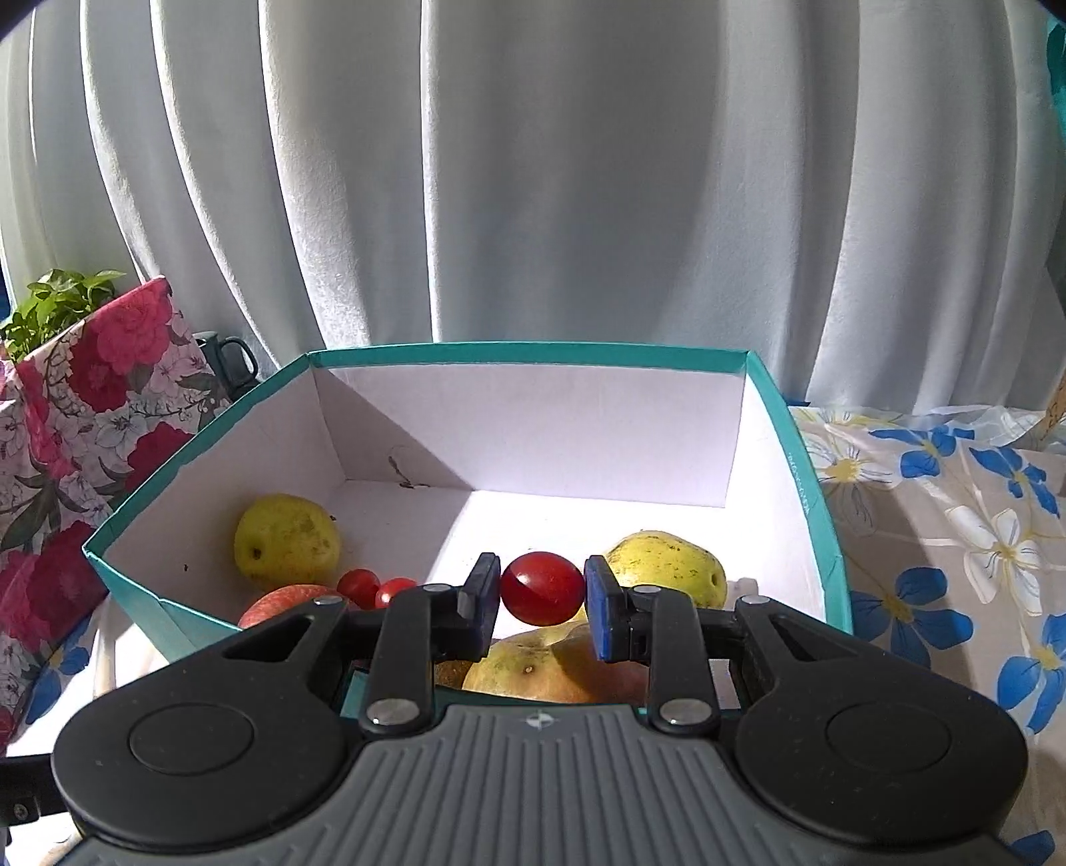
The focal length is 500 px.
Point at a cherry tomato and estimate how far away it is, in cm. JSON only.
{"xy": [541, 588], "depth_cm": 12.6}
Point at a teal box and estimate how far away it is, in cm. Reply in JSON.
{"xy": [810, 507], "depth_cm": 15.0}
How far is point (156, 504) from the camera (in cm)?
19.4
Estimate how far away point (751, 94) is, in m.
0.276
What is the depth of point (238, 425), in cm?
25.4
